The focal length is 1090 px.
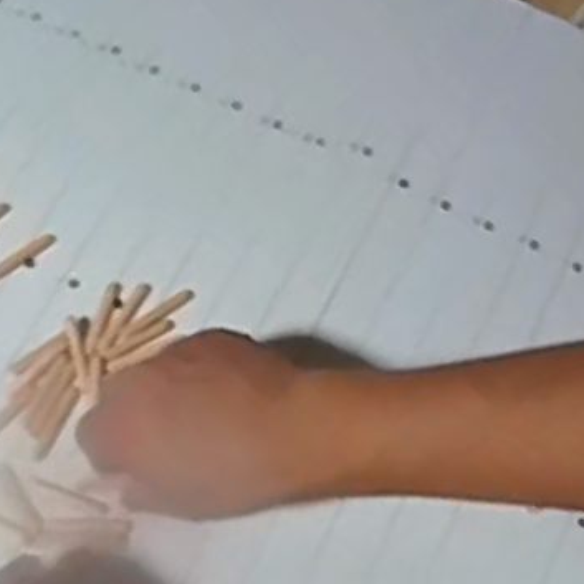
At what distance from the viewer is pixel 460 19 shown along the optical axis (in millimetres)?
614

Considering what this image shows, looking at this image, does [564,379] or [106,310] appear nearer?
[564,379]

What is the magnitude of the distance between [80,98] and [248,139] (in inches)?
3.78

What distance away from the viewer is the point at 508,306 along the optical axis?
563mm

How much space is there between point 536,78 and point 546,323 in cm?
14.1

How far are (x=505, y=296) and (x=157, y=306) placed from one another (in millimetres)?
180

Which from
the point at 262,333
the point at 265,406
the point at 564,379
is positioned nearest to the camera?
the point at 564,379

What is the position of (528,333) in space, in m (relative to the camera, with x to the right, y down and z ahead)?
(0.123, 0.021, 0.559)

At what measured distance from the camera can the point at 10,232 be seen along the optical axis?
0.58 metres

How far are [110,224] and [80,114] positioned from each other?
0.07 metres

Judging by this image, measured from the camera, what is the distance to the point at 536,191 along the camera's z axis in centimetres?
57.8

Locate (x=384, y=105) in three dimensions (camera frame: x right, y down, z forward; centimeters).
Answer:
(5.2, -10.4, 59.8)

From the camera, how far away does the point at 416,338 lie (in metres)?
0.55

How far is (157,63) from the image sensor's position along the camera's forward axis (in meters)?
0.61

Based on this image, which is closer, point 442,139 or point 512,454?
point 512,454

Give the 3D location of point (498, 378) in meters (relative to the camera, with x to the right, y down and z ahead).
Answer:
(0.080, 0.033, 0.416)

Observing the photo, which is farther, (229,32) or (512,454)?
(229,32)

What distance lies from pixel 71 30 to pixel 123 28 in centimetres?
2.9

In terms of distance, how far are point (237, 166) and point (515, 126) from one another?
154mm

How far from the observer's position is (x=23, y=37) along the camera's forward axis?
61.7 cm

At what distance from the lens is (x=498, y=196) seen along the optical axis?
0.58 m

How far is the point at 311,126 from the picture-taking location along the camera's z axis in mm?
596

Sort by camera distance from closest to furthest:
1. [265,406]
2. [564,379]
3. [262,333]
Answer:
1. [564,379]
2. [265,406]
3. [262,333]
